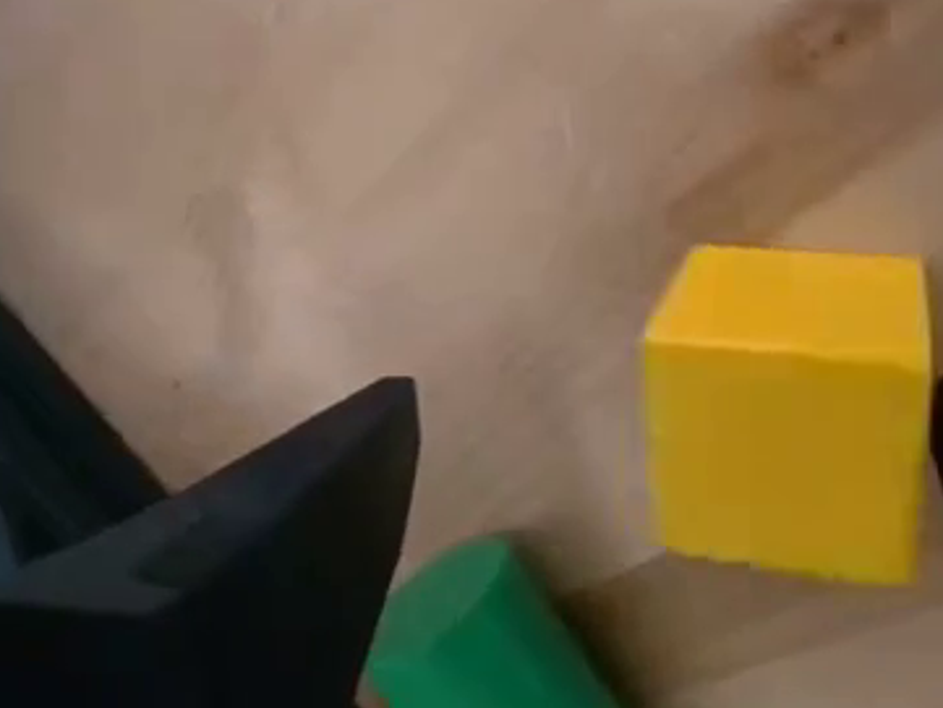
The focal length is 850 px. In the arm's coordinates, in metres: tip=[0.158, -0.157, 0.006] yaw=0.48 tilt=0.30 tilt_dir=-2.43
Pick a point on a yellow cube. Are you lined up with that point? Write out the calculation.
Yellow cube: pixel (784, 408)
Where the gripper would land: (667, 419)
Offset right in the picture: about 0.015 m
Offset up in the picture: about 0.012 m
Picture right, in the arm's axes = (cos(yaw), sin(yaw)) = (cos(0.48), sin(0.48)) = (0.887, 0.462)
Picture up, in the arm's axes = (-sin(yaw), cos(yaw)) = (-0.462, 0.887)
Move = offset right * picture right + offset up * picture up = 0.015 * (0.887, 0.462) + 0.012 * (-0.462, 0.887) = (0.008, 0.018) m
New position = tip + move = (0.158, -0.157) + (0.008, 0.018) = (0.166, -0.139) m
Distance to move = sqrt(0.008^2 + 0.018^2) = 0.01970 m
Lined up (within 0.02 m)? 0.01970 < 0.02, so yes
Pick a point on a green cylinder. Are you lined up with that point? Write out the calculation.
Green cylinder: pixel (492, 636)
Where the gripper would land: (667, 419)
Offset right in the picture: about -0.025 m
Offset up in the picture: about -0.041 m
Picture right, in the arm's axes = (cos(yaw), sin(yaw)) = (cos(0.48), sin(0.48)) = (0.887, 0.462)
Picture up, in the arm's axes = (-sin(yaw), cos(yaw)) = (-0.462, 0.887)
Move = offset right * picture right + offset up * picture up = -0.025 * (0.887, 0.462) + (-0.041) * (-0.462, 0.887) = (-0.003, -0.048) m
New position = tip + move = (0.158, -0.157) + (-0.003, -0.048) = (0.155, -0.205) m
Distance to move = sqrt((-0.003)^2 + (-0.048)^2) = 0.048 m
Lined up (within 0.02 m)? 0.048 >= 0.02, so no
